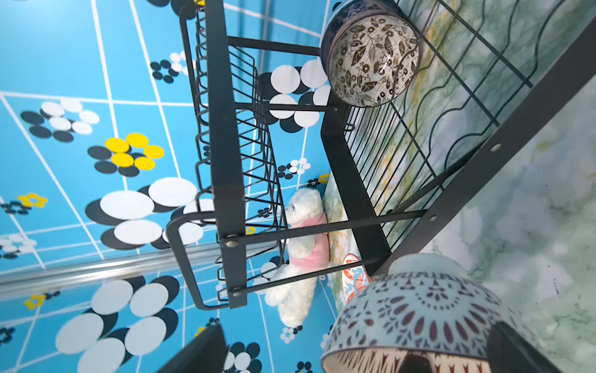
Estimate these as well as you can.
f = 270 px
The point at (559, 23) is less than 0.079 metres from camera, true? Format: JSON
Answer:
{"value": false}
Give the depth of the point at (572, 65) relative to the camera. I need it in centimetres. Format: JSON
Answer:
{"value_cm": 13}
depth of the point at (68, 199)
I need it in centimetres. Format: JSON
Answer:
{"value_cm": 65}
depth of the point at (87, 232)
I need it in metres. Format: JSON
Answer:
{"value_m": 0.73}
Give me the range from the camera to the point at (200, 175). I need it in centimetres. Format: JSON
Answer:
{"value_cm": 65}
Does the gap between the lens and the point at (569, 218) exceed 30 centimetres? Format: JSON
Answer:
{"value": false}
